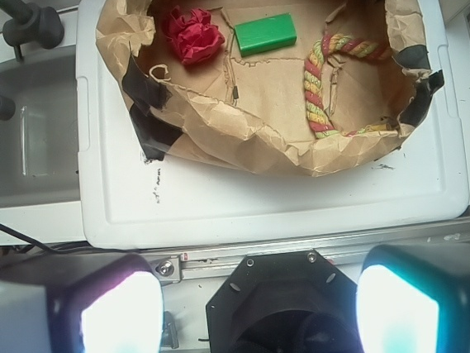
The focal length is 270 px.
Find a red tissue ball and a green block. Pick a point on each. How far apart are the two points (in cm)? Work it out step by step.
Red tissue ball: at (192, 33), depth ≈ 25.6 cm
Green block: at (264, 33), depth ≈ 28.3 cm
Gap across the image ≈ 7.2 cm
Depth gap = 28.3 - 25.6 = 2.7 cm
Total distance = sqrt(gap across the image^2 + depth gap^2) = sqrt(7.2^2 + 2.7^2) = 7.7 cm
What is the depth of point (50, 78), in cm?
29.7
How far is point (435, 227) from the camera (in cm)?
28.1
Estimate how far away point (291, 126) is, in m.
0.288
